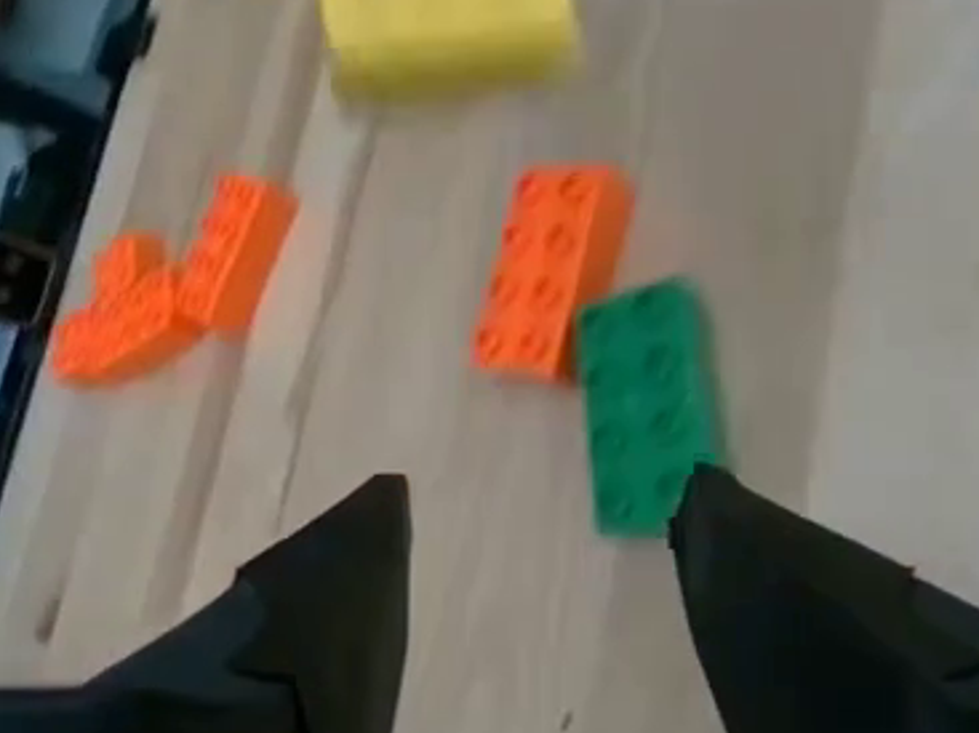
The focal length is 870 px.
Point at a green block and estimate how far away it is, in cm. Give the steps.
Position in the image: (646, 369)
Edges: (638, 289), (666, 522)
Apparent size = √((666 − 638)² + (522 − 289)²) = 235 px
Real size ≈ 6.2 cm
Depth = focal length × real size / apparent size = 870 × 6.2 / 235 = 23.0 cm
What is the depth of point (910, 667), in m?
0.061
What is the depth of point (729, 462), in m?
0.223
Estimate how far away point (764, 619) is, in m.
0.081
